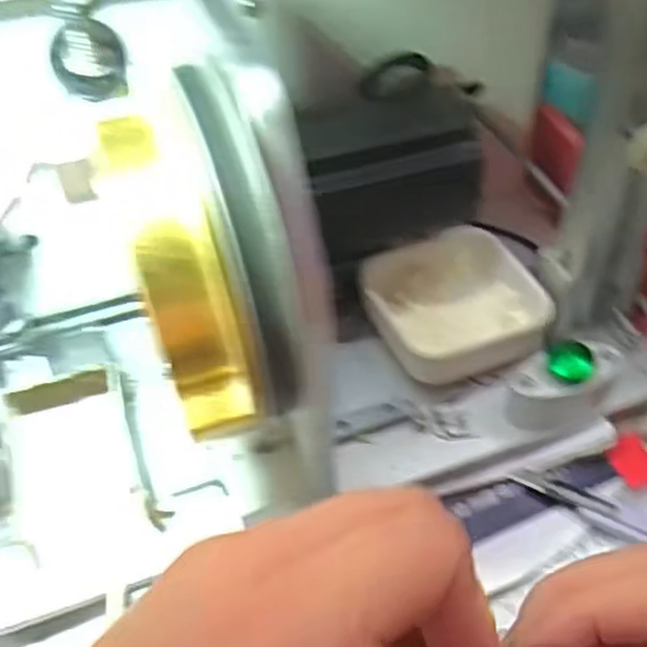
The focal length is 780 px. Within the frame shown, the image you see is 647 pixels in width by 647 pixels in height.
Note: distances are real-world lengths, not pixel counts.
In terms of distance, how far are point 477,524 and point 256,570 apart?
234 millimetres

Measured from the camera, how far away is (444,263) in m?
0.43

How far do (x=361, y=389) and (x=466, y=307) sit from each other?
0.248 feet

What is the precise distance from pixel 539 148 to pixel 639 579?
351 millimetres

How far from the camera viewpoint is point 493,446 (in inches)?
14.38

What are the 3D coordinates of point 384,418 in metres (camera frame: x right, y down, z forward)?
(0.030, 0.046, 0.372)

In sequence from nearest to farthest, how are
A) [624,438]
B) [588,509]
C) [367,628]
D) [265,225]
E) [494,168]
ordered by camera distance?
[367,628], [265,225], [588,509], [624,438], [494,168]

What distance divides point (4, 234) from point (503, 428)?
0.809ft

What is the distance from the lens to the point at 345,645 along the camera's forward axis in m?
0.13

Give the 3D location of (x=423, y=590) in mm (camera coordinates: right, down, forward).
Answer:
(19, 51, 143)

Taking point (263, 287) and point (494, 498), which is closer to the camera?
point (263, 287)

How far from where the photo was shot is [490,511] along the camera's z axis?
35.7 centimetres

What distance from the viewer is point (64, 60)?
27.2 centimetres

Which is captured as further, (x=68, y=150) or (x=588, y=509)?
(x=68, y=150)

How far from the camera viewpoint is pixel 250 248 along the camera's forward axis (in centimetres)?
21.8

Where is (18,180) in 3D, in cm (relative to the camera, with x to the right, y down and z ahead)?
(-13.7, -6.3, 38.4)

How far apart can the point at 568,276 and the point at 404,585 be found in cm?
27.5

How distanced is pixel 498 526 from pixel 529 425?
5.4 cm

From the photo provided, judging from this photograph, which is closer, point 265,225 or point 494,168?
point 265,225

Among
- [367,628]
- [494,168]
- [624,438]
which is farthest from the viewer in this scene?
[494,168]

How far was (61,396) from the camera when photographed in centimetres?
39.6

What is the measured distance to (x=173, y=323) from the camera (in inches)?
9.19

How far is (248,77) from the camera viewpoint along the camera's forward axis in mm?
231
